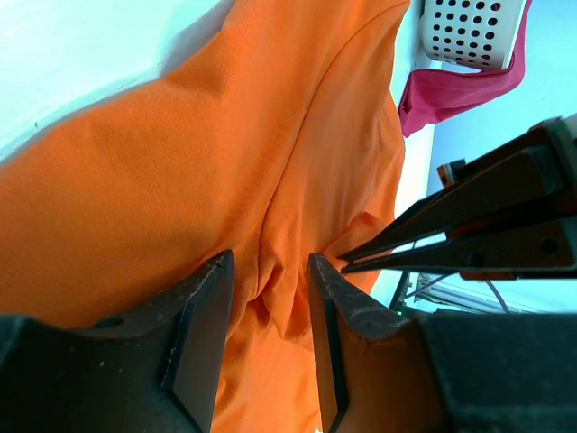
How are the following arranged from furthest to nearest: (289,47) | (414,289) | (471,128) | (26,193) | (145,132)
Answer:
(414,289)
(471,128)
(289,47)
(145,132)
(26,193)

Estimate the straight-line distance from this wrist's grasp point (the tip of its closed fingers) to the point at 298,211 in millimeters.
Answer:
44

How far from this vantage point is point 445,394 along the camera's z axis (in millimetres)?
32

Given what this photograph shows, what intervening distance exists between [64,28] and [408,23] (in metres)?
0.33

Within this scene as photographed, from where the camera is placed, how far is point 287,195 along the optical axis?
0.577 feet

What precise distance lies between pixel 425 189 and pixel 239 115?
65.4 centimetres

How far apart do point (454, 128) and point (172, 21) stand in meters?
0.64

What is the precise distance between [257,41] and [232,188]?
0.06 m

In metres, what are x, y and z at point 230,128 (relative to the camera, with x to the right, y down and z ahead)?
(-0.019, -0.033, 0.128)

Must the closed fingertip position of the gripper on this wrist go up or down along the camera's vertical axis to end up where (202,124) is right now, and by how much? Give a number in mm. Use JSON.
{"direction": "up", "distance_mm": 48}

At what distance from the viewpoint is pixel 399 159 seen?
339 millimetres

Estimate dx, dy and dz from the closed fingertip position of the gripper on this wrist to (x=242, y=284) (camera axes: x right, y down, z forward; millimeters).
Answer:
(-13, 13, 12)

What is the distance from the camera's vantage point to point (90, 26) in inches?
3.33

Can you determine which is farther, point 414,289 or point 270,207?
point 414,289

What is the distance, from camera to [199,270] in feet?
0.39

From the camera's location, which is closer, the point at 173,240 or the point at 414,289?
the point at 173,240

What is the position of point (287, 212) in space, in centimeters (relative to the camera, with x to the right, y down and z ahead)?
(0.3, -0.4, 17.6)

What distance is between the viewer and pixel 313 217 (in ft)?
0.69

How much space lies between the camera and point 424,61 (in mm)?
412

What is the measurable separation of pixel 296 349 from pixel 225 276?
0.13 metres

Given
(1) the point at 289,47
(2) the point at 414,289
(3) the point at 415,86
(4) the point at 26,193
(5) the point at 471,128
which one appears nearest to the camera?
(4) the point at 26,193

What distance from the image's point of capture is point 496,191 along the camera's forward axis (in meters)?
0.16

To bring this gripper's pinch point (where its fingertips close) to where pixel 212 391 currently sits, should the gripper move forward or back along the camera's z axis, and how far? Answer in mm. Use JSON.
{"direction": "back", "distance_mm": 35}

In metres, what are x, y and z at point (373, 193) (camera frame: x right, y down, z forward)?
(0.080, -0.023, 0.307)

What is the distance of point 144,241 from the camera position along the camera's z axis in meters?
0.11

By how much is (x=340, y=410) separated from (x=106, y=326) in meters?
0.05

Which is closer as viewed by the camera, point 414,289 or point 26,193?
point 26,193
